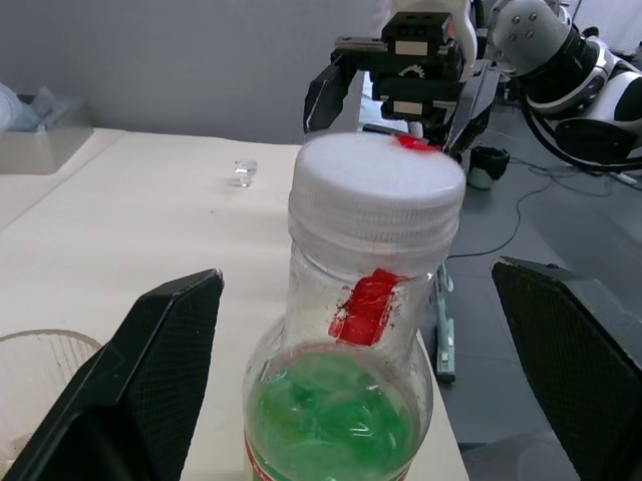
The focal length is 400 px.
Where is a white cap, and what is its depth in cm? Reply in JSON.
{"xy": [375, 204], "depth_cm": 7.2}
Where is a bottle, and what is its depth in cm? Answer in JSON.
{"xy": [337, 388], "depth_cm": 10.8}
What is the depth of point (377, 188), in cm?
7.2
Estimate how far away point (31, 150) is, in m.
0.467
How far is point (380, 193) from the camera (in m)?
0.072
